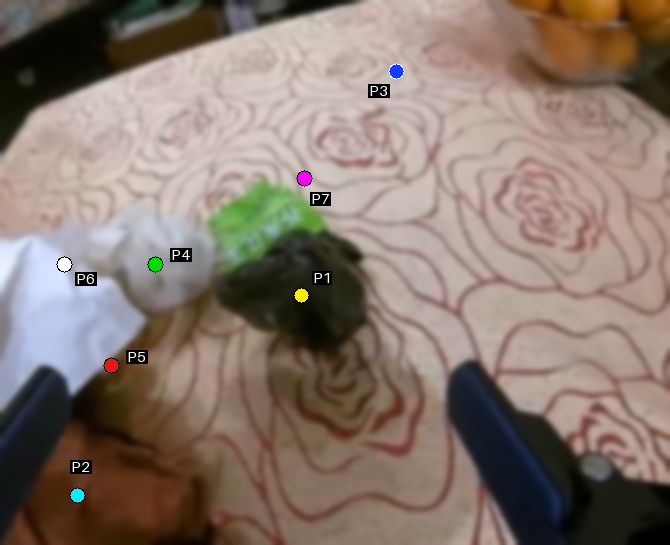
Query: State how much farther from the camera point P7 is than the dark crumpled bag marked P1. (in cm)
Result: 12.6 cm
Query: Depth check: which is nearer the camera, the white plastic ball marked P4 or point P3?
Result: the white plastic ball marked P4
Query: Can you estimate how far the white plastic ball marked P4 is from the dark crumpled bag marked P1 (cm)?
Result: 9.1 cm
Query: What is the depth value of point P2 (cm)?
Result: 12.2 cm
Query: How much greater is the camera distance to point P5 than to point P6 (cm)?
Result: 6.6 cm
